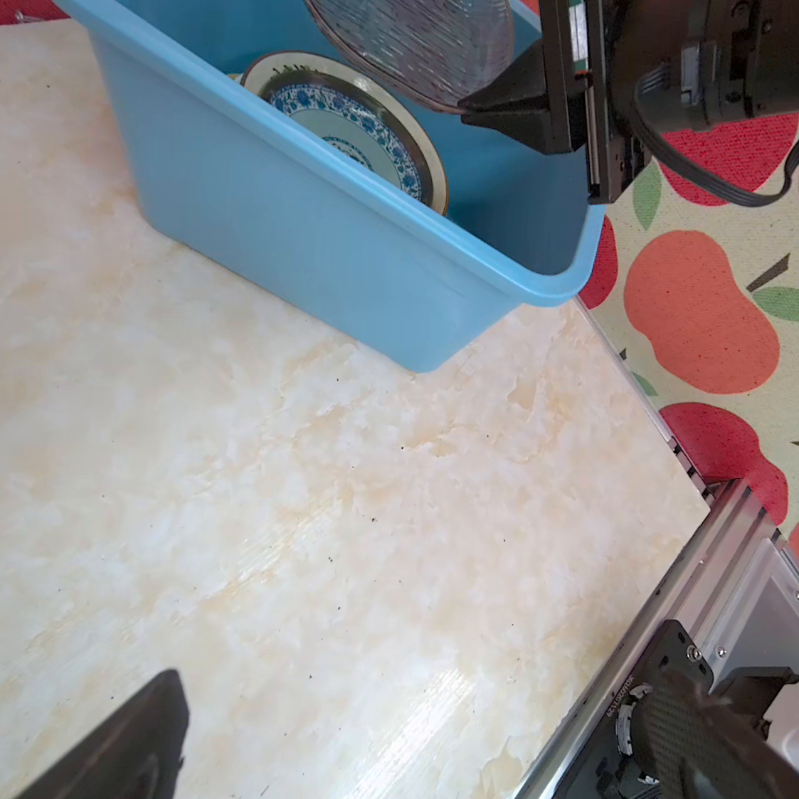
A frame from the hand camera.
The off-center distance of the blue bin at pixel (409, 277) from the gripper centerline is 0.3 cm to the left.
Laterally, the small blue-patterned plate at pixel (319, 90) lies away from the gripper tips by 8.0 cm to the left.
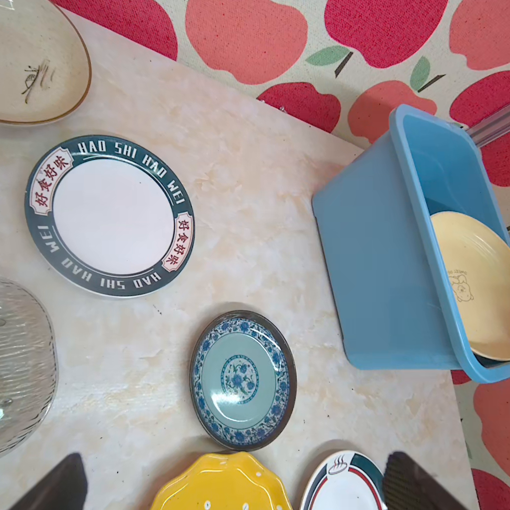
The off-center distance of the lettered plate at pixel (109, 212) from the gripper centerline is 14.2 cm to the left.
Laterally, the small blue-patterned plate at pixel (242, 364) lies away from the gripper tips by 1.0 cm to the right.
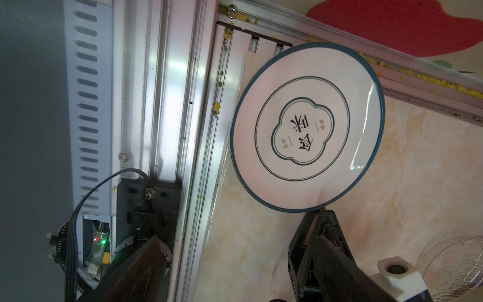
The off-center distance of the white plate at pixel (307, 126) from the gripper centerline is 8.4 cm to the right.
